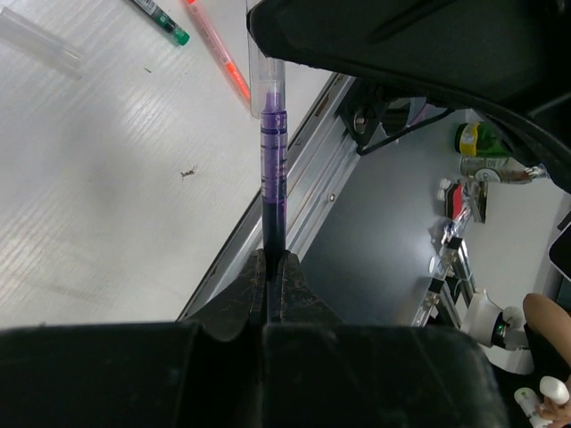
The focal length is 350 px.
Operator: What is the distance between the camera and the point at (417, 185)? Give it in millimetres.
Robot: 604mm.
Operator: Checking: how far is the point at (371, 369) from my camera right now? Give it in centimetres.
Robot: 3cm.
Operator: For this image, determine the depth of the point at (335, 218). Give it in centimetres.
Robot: 44cm.
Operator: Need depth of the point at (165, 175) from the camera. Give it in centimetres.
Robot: 27cm.
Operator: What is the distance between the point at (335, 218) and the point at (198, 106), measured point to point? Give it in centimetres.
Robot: 23cm.
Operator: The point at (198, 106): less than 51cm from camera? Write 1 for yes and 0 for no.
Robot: 1
